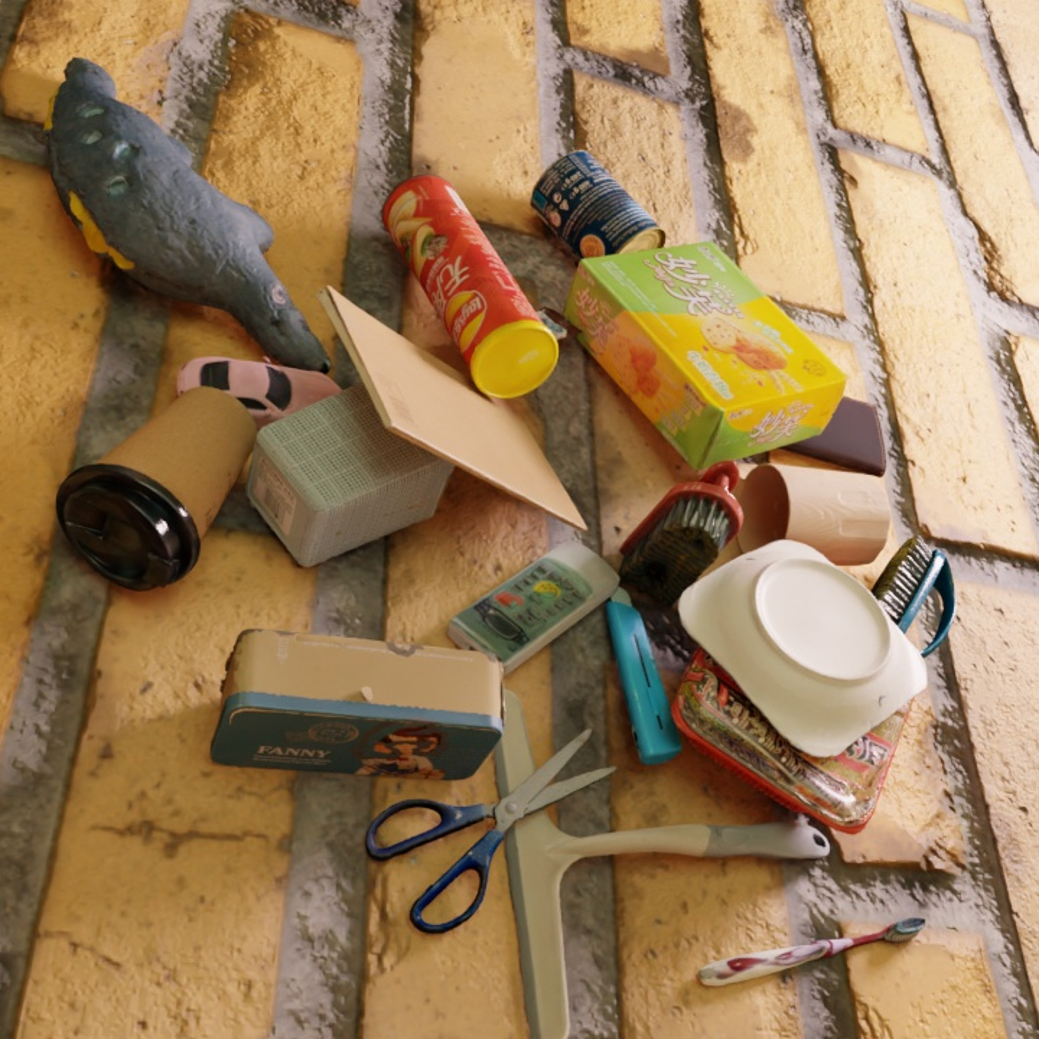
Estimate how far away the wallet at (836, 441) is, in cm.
122.8
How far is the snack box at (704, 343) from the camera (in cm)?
115.5
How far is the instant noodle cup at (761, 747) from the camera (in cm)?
98.1
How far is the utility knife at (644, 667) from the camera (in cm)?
96.8
